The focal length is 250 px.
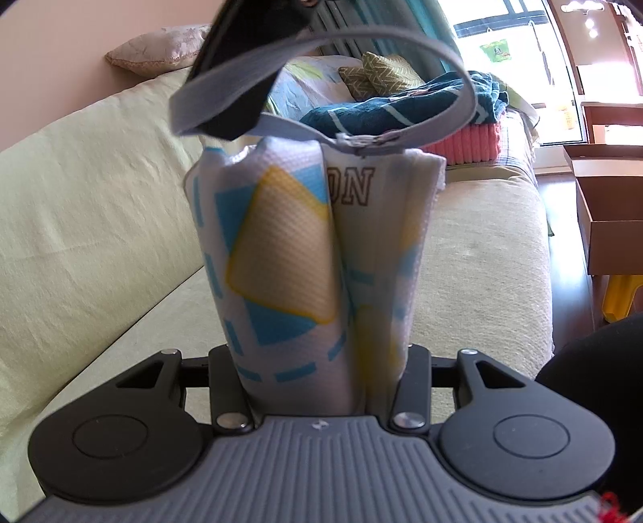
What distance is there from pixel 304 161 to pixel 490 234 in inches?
13.15

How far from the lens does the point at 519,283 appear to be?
0.681 feet

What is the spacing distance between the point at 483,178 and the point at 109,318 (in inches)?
33.80

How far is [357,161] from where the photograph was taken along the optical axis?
6.6 cm

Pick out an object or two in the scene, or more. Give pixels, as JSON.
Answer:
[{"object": "bright window", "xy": [510, 44]}, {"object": "cardboard box", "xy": [611, 209]}, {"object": "pale green-covered sofa", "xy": [80, 225]}, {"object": "pink wall", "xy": [80, 31]}]

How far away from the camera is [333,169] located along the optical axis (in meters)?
0.07

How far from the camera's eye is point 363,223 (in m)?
0.07

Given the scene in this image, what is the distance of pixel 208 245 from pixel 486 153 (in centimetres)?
64.0

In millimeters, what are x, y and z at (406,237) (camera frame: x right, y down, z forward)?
(23, -7, 64)

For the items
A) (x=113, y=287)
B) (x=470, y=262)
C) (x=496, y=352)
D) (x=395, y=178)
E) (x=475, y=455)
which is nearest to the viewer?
(x=475, y=455)

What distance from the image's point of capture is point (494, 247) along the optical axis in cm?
26.9

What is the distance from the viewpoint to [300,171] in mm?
58

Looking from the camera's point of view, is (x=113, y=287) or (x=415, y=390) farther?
(x=113, y=287)

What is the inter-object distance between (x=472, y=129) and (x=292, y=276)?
0.63 m

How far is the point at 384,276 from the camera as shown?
6.9 centimetres

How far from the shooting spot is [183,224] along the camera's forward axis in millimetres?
542

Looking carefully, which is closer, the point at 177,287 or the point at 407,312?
the point at 407,312

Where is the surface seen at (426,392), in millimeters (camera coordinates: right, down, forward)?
(33, 37, 65)
